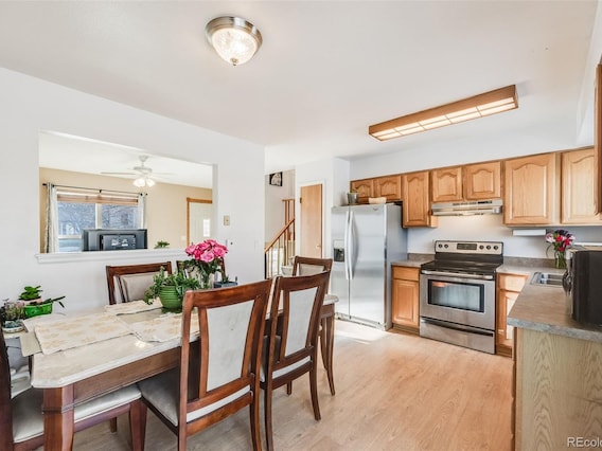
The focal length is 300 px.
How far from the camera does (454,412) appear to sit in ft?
6.87

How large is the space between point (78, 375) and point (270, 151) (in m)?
3.43

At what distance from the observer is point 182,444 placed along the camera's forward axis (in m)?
1.29

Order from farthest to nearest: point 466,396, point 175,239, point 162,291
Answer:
point 175,239 > point 466,396 > point 162,291

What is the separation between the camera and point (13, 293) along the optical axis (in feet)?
6.68

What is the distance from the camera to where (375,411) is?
2092 mm

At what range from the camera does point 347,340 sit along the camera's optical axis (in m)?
3.44

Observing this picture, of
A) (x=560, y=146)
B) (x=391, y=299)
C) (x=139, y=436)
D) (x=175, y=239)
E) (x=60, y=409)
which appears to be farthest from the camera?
(x=175, y=239)

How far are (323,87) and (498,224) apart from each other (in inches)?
107

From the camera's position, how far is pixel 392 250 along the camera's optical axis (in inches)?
152

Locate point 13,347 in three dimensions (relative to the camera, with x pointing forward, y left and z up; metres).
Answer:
(1.86, 1.81, -0.77)

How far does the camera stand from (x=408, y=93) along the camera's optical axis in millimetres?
2358

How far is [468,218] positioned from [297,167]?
2.59m

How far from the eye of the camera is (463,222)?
3.77 metres

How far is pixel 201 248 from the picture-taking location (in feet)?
6.18

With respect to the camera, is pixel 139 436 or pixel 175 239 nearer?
pixel 139 436

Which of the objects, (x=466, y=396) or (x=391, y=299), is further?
(x=391, y=299)

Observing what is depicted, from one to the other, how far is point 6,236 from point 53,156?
3.09 metres

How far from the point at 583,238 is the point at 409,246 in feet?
5.79

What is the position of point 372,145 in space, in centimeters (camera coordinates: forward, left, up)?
(382, -91, 102)

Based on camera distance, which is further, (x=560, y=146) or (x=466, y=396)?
(x=560, y=146)

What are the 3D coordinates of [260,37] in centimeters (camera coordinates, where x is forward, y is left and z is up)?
(164, 22, 103)

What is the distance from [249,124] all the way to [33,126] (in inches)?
66.8
